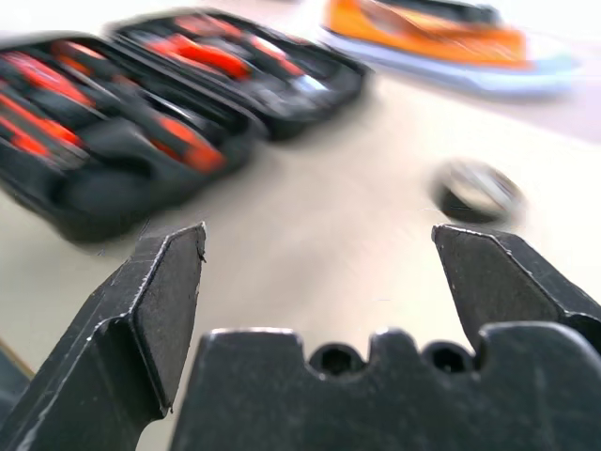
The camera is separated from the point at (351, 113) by 30.7 centimeters.
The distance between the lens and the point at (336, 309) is 16.7 centimeters.
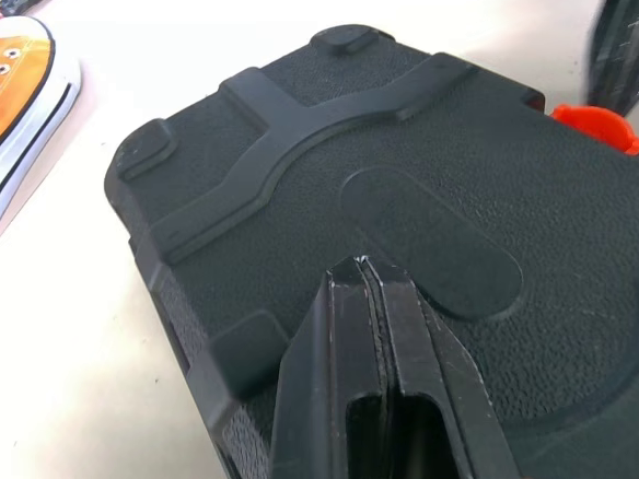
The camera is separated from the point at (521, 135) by 12.7 centimeters.
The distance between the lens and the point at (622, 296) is 9.3 centimeters.
